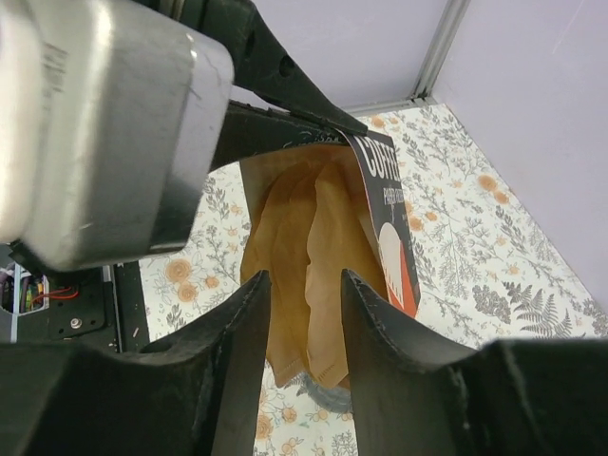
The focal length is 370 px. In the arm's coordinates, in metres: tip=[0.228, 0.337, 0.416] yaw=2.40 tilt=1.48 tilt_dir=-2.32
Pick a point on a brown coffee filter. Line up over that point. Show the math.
Brown coffee filter: pixel (338, 246)
Going straight down, the gripper lands at: (295, 318)
Offset right in the picture ≈ 0.023 m
Offset up in the picture ≈ 0.041 m
Picture right, in the arm's axes = (cos(yaw), sin(yaw)) = (cos(2.40), sin(2.40)) = (-0.737, 0.675)
Picture up, in the arm's axes = (-sin(yaw), cos(yaw)) = (-0.675, -0.737)
Move = offset right · picture right + offset up · picture up = 0.023 · (-0.737, 0.675) + 0.041 · (-0.675, -0.737) = (-0.045, -0.015) m
New position = tip + move = (0.228, 0.337) + (-0.045, -0.015) = (0.183, 0.322) m
Distance to move = √((-0.045)² + (-0.015)²) = 0.047 m
Lined up to begin with (within 0.02 m)? 0.047 ≥ 0.02, so no
